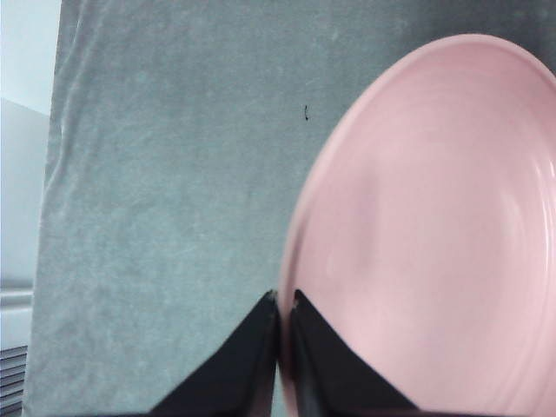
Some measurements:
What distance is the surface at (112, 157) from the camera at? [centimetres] Approximately 49.1 cm.
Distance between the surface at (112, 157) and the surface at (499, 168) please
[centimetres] I get 44.2 cm.
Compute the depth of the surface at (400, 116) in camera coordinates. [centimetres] Roughly 14.8 cm from the viewpoint.
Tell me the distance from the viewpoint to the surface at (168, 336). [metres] Somewhere near 0.433 m.
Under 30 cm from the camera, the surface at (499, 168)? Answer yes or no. yes
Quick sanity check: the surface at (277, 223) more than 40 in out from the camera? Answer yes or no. no
